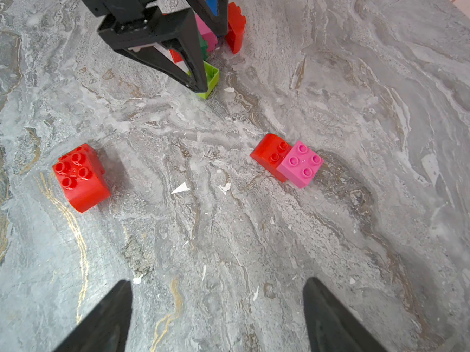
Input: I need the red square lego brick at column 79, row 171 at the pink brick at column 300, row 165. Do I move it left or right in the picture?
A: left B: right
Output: B
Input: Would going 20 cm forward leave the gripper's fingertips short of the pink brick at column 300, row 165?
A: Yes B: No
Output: B
